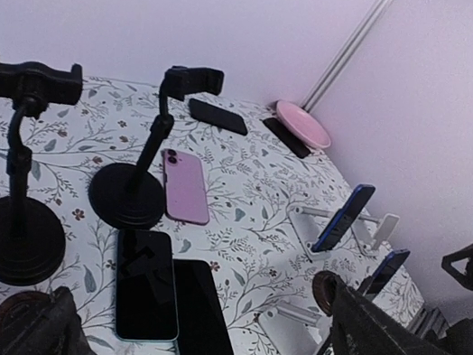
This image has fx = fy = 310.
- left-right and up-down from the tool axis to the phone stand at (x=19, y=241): 8.0 inches left, 4.9 inches down
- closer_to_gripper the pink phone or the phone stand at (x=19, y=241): the phone stand
